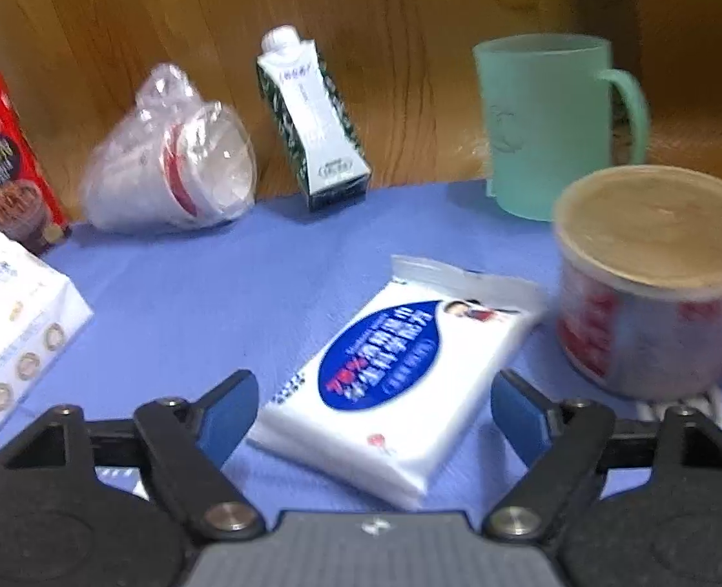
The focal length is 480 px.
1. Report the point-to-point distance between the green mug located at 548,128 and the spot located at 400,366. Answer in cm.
15.3 centimetres.
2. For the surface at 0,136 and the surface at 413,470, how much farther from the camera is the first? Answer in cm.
19.1 centimetres.
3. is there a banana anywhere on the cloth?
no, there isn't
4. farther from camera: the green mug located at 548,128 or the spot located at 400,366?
The green mug.
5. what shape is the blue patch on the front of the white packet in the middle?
it's an oval.
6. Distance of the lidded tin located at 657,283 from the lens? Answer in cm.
12.3 centimetres.
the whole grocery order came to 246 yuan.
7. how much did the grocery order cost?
it cost 246 yuan.
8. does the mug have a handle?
yes, it does
